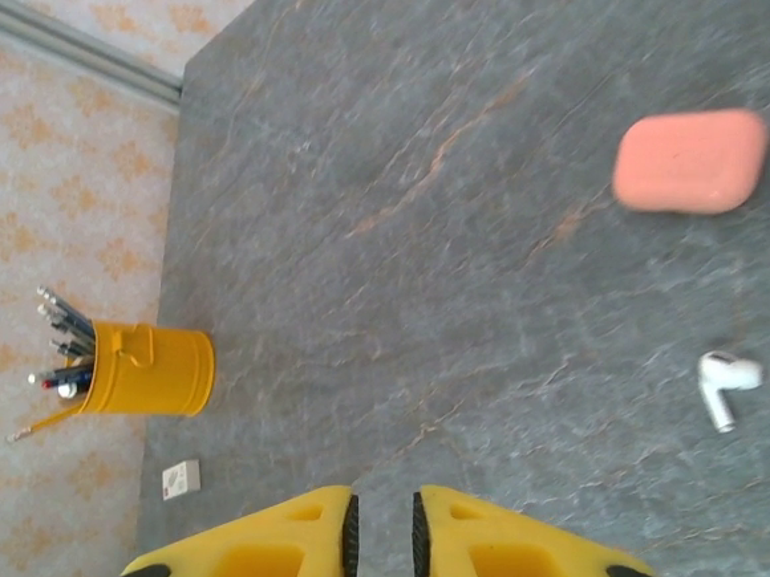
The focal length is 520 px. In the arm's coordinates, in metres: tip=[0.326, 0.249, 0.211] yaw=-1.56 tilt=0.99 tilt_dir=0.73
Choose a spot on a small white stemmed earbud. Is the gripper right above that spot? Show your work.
Small white stemmed earbud: pixel (722, 372)
Going straight down, the gripper lands at: (702, 461)
Error right in the image ≈ 0.015 m
Error up in the image ≈ 0.038 m
Image right, in the arm's axes = (cos(yaw), sin(yaw)) = (cos(-1.56), sin(-1.56)) = (0.011, -1.000)
Image up, in the arm's axes = (-sin(yaw), cos(yaw)) = (1.000, 0.011)
Move = error right × image right + error up × image up = 0.015 × (0.011, -1.000) + 0.038 × (1.000, 0.011) = (0.038, -0.015) m
Target = tip + move = (0.326, 0.249) + (0.038, -0.015) = (0.364, 0.234) m
Distance to move = √(0.038² + (-0.015)²) = 0.041 m
Lined up (within 0.02 m)? 0.041 ≥ 0.02, so no
